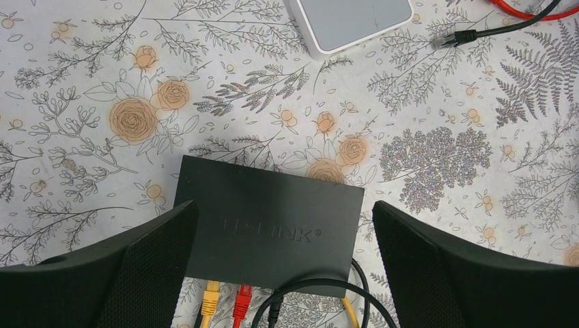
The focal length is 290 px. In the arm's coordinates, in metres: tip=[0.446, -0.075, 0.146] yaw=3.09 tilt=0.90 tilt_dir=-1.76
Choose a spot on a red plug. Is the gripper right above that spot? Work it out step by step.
Red plug: at (244, 294)
Spot straight below the gripper: (267, 190)
Offset right in the image ≈ -0.019 m
Offset up in the image ≈ -0.091 m
Image right, in the arm's axes = (cos(yaw), sin(yaw)) = (cos(3.09), sin(3.09)) = (-0.999, 0.052)
Image up, in the arm's axes = (-sin(yaw), cos(yaw)) = (-0.052, -0.999)
Move = offset right × image right + offset up × image up = -0.019 × (-0.999, 0.052) + (-0.091) × (-0.052, -0.999) = (0.024, 0.090) m
New position = tip + move = (0.446, -0.075) + (0.024, 0.090) = (0.470, 0.015) m
Distance to move = √(0.024² + 0.090²) = 0.093 m
Lined up (within 0.02 m)? 0.093 ≥ 0.02, so no
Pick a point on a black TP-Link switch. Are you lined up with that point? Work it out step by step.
Black TP-Link switch: at (278, 223)
Spot straight below the gripper: (267, 190)
Offset right in the image ≈ 0.008 m
Offset up in the image ≈ -0.029 m
Image right, in the arm's axes = (cos(yaw), sin(yaw)) = (cos(3.09), sin(3.09)) = (-0.999, 0.052)
Image up, in the arm's axes = (-sin(yaw), cos(yaw)) = (-0.052, -0.999)
Move = offset right × image right + offset up × image up = 0.008 × (-0.999, 0.052) + (-0.029) × (-0.052, -0.999) = (-0.006, 0.029) m
New position = tip + move = (0.446, -0.075) + (-0.006, 0.029) = (0.440, -0.046) m
Distance to move = √((-0.006)² + 0.029²) = 0.030 m
Lined up (within 0.02 m)? 0.030 ≥ 0.02, so no
